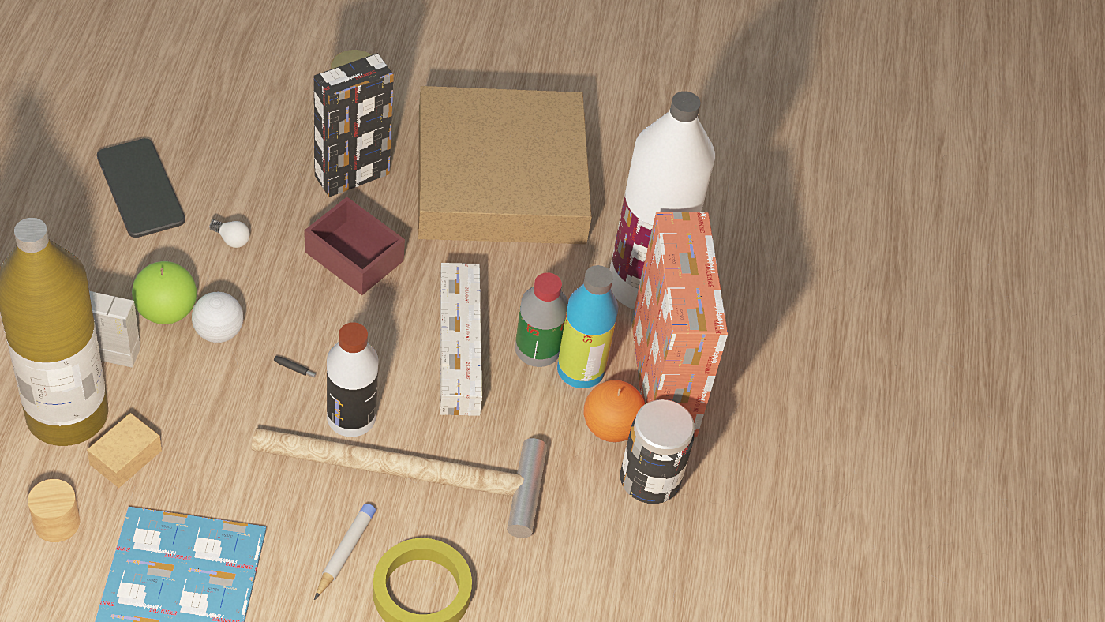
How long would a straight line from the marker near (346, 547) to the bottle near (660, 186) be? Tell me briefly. Best guess: 0.51 m.
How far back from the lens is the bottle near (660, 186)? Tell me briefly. Looks like 1.97 m.
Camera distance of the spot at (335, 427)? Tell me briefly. 2.00 m.
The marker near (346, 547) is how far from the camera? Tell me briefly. It's roughly 1.90 m from the lens.
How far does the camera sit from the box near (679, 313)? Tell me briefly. 1.90 m or so.
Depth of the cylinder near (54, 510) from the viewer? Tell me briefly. It's about 1.86 m away.
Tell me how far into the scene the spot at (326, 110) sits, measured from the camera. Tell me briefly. Around 2.09 m.
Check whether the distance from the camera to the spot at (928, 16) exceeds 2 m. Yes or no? Yes
